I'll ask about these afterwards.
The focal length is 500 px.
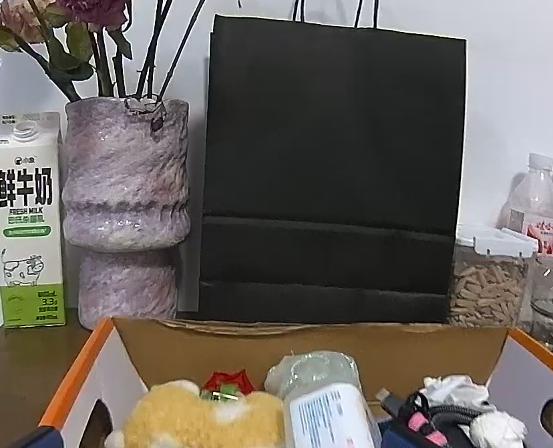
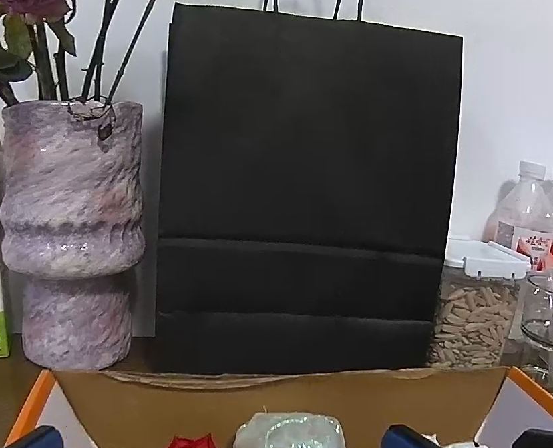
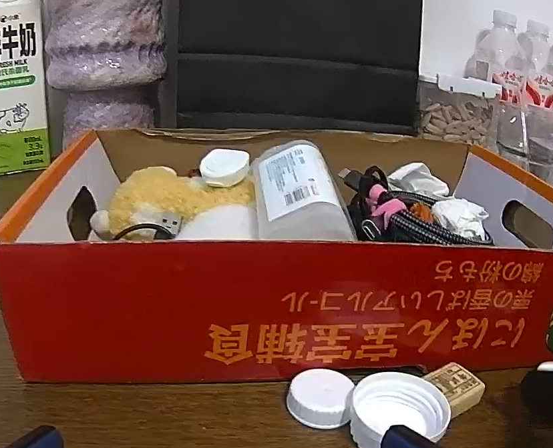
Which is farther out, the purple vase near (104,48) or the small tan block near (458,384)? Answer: The purple vase.
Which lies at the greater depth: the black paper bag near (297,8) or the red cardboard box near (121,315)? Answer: The black paper bag.
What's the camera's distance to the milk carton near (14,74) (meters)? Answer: 0.486m.
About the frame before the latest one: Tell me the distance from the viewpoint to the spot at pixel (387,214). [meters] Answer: 0.431m.
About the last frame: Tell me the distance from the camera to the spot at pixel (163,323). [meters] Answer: 0.194m.
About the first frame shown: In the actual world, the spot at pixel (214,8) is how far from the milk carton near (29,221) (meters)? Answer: 0.322m.
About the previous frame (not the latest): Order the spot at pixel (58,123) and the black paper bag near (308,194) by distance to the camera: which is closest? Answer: The spot at pixel (58,123).
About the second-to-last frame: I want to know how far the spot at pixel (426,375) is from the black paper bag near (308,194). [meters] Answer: 0.178m.
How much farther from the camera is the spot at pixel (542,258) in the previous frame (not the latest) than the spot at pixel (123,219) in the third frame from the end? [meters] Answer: 0.069m.
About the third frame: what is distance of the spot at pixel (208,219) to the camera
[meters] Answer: 0.267m.
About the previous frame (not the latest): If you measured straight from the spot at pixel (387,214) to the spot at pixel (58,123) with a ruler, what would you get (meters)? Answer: 0.284m.
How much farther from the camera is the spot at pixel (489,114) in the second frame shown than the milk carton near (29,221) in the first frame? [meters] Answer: 0.072m.
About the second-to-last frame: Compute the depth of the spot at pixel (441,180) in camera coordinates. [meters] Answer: 0.425m.
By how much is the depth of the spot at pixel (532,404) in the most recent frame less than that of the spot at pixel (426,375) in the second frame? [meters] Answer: 0.134m.
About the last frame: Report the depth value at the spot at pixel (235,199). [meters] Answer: 0.282m.
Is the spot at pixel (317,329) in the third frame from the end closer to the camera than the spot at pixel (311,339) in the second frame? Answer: Yep.
